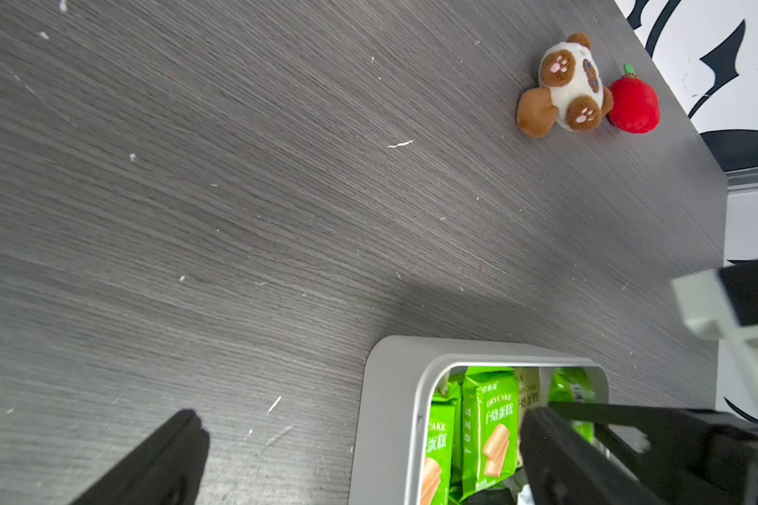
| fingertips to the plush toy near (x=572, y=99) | 33 cm |
